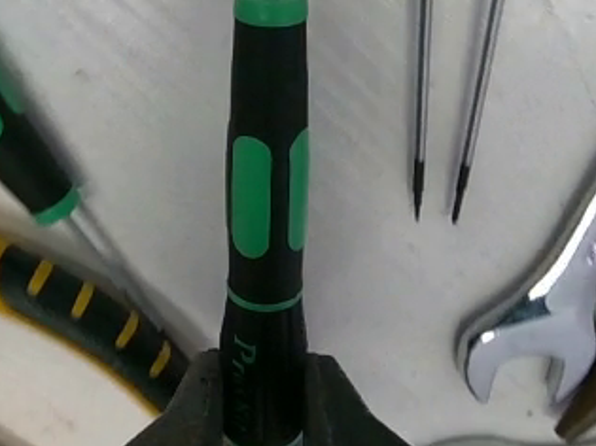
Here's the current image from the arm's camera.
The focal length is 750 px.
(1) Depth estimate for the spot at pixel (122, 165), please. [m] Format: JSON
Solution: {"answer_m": 0.137}
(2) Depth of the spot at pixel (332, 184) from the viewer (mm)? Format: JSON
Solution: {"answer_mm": 140}
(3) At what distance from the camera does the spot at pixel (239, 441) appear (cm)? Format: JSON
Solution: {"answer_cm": 13.6}
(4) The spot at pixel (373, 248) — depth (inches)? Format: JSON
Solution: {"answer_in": 5.9}
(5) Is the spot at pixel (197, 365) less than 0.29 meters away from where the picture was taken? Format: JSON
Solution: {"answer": true}
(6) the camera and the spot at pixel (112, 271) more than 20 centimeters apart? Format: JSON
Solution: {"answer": false}
